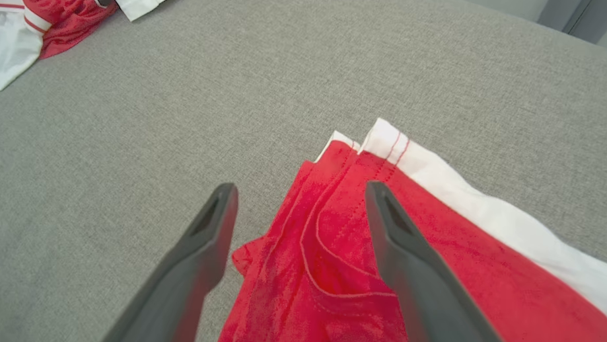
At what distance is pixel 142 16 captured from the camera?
0.328 m

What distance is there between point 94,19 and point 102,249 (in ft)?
0.804

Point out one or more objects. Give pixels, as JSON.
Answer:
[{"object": "red folds", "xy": [493, 299]}]

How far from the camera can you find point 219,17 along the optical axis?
1.010ft

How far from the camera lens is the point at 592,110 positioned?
0.727 ft

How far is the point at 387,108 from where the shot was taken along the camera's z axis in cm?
23.6

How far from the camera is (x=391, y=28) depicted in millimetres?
276

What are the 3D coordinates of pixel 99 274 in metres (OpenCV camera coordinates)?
(-0.141, 0.072, 0.218)

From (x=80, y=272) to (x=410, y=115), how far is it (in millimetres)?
258

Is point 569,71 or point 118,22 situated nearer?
point 569,71

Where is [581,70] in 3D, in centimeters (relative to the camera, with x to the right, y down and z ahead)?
(20.7, -7.5, 24.1)

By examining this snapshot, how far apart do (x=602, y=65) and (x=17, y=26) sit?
0.528 meters

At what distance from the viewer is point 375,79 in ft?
0.818

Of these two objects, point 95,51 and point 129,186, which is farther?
point 95,51

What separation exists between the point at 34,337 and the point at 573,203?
1.184 feet

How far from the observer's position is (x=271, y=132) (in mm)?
240

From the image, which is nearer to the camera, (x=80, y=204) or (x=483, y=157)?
(x=483, y=157)

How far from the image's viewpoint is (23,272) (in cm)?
23.4
